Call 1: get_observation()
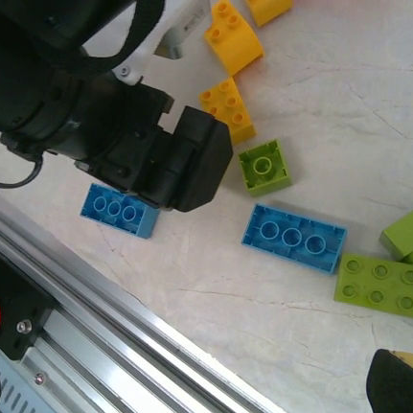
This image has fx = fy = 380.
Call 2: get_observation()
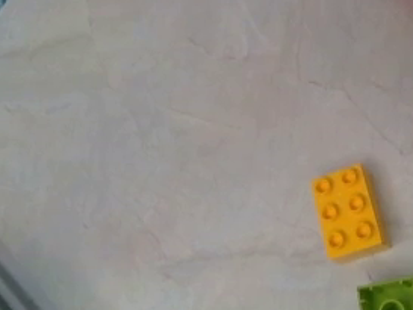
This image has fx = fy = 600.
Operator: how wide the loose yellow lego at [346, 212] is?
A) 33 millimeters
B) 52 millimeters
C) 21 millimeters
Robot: A
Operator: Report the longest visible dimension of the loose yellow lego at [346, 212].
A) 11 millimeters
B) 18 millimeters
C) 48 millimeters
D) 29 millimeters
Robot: C
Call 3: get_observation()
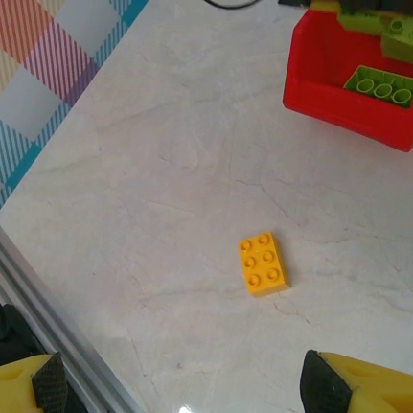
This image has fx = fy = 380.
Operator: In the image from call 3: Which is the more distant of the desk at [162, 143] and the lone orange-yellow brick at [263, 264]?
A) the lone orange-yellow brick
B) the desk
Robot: B
